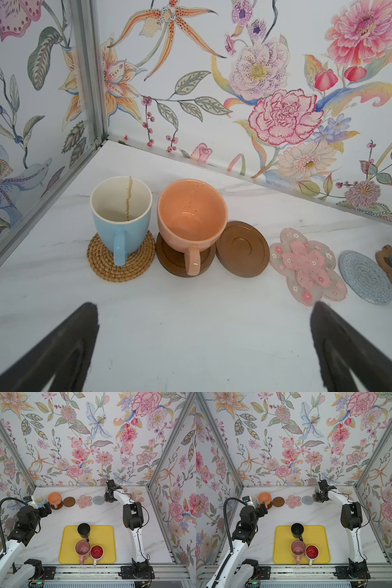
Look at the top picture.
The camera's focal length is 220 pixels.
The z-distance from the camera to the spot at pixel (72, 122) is 513 mm.
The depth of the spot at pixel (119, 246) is 280 mm.
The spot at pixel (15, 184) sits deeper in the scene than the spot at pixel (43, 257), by 55 mm.
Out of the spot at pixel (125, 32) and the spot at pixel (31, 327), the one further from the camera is the spot at pixel (125, 32).
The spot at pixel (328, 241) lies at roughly 491 mm from the camera.
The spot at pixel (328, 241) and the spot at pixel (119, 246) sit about 452 mm from each other.
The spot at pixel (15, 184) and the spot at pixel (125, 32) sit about 345 mm from each other.
